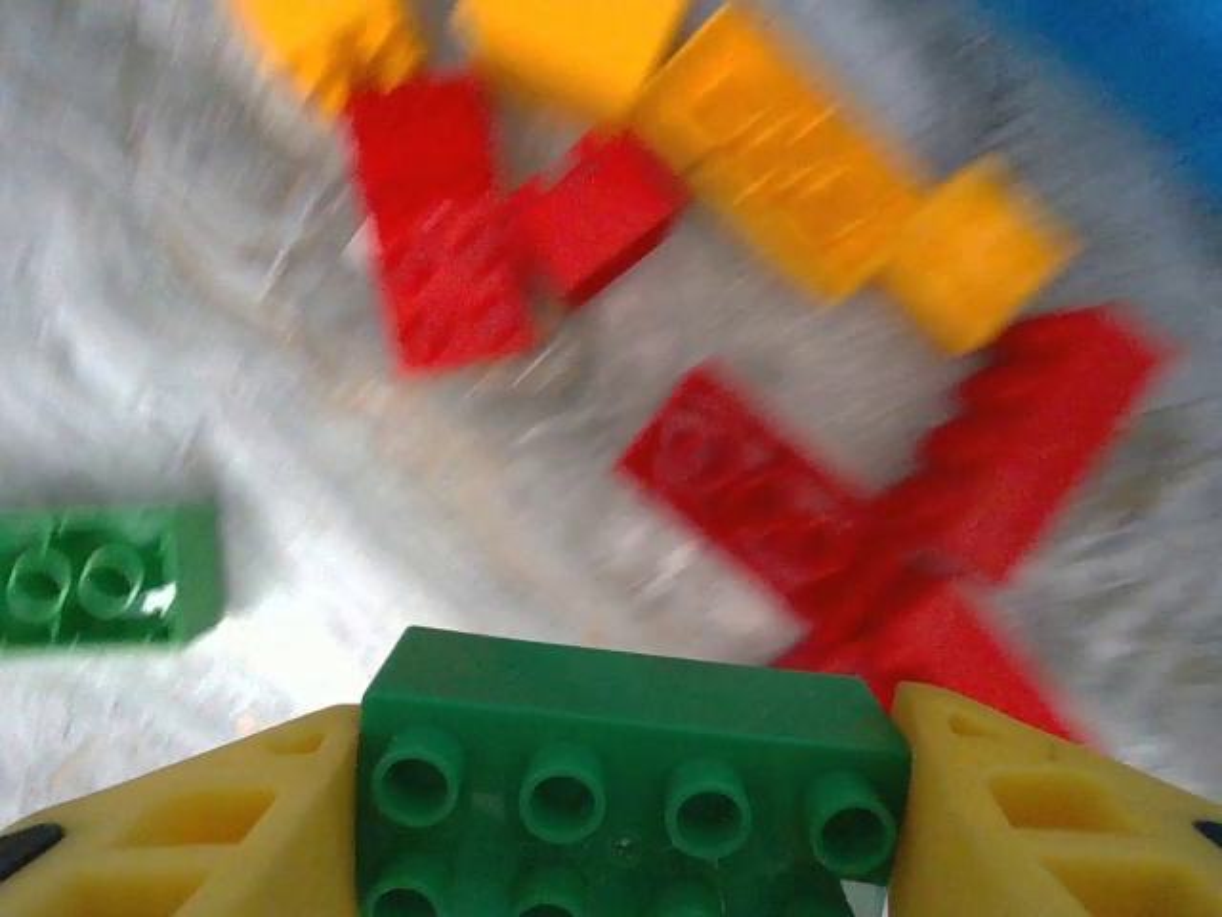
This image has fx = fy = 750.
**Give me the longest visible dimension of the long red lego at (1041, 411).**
64 millimeters

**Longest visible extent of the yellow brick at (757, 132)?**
64 millimeters

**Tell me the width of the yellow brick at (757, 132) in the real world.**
35 millimeters

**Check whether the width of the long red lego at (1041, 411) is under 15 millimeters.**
No

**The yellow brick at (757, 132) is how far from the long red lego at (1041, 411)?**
86 millimeters

